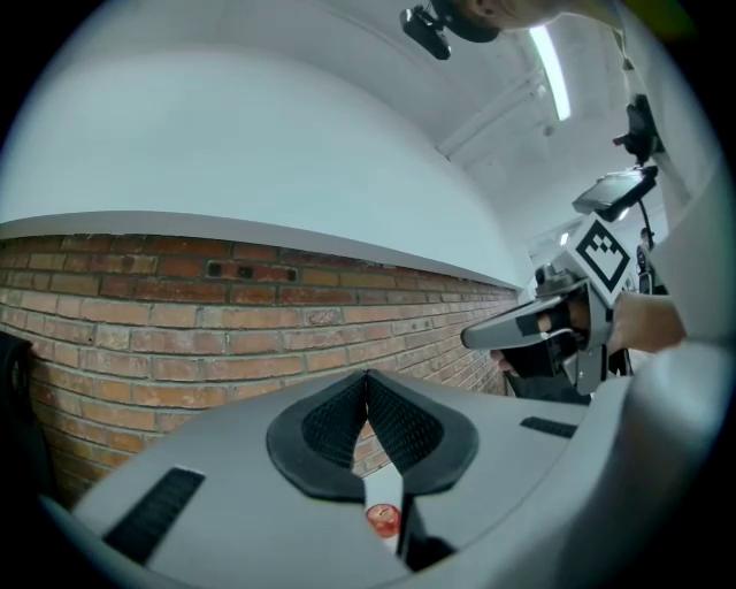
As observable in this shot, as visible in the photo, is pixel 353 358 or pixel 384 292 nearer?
pixel 353 358

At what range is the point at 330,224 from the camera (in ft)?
1.242

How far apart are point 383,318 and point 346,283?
0.170 m

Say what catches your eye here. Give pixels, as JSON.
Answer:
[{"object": "apple", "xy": [383, 521]}]

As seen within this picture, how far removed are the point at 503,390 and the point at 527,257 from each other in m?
2.207

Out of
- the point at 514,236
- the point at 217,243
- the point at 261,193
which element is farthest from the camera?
the point at 514,236

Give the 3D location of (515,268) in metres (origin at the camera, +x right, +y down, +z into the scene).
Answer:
(2.071, -0.314, 1.970)

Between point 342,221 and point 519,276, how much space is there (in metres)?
2.768

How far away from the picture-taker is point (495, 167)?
190.2 centimetres

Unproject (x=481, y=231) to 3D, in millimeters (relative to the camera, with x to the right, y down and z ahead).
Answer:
(906, -471, 1191)

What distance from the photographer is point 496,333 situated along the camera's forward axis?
0.454ft

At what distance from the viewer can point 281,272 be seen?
422 mm

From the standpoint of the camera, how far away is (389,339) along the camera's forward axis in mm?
564

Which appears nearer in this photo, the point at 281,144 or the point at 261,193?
the point at 261,193

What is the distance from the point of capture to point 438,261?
62.5cm

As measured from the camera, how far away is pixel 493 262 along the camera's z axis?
1.167m

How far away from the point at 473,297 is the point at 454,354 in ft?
1.613

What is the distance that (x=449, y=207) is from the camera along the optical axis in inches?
35.34
